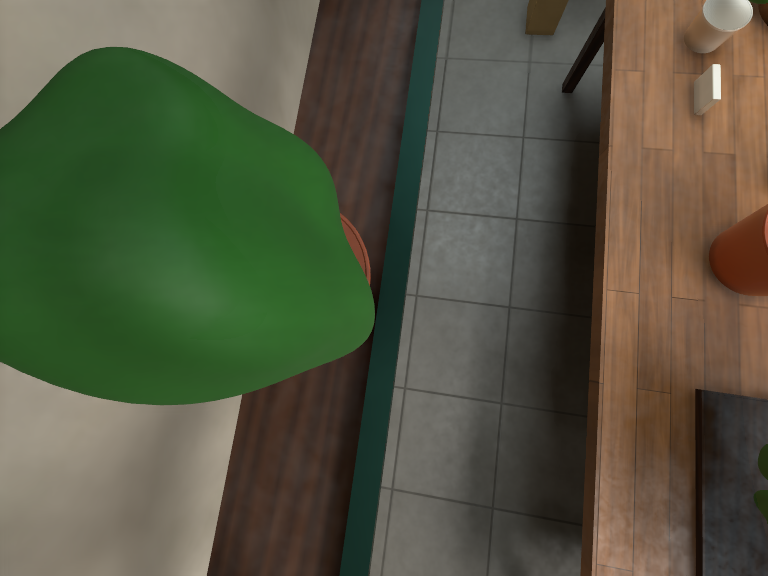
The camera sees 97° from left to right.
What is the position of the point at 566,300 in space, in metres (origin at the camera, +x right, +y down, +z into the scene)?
(1.160, 0.079, 2.170)

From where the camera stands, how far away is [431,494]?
2052 mm

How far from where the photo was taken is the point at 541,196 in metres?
2.297

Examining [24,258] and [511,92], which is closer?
[24,258]

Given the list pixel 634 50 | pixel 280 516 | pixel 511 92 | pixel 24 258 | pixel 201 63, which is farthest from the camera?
pixel 511 92

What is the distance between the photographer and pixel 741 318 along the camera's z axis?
51.52 inches

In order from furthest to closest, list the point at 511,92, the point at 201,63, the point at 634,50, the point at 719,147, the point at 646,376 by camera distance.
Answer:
1. the point at 511,92
2. the point at 634,50
3. the point at 719,147
4. the point at 646,376
5. the point at 201,63

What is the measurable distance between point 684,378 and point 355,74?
1.554m

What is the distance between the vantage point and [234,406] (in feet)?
4.797

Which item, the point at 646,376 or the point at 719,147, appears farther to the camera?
the point at 719,147

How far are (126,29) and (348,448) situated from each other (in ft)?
3.439

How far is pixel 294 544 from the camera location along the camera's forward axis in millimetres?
671

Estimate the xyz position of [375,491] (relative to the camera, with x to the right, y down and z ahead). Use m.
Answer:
(-0.015, 0.369, 0.619)

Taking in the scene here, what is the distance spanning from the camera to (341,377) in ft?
2.354

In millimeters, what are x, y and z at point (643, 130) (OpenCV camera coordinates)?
(1116, -677, 1467)

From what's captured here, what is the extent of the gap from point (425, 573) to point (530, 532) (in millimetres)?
654

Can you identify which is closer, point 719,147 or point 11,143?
point 11,143

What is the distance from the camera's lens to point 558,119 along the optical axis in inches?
93.63

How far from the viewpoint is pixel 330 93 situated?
0.834 m

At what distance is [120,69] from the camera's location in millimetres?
238

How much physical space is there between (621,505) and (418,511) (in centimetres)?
117.2

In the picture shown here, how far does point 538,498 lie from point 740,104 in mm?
2171

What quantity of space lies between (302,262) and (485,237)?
220.4 cm
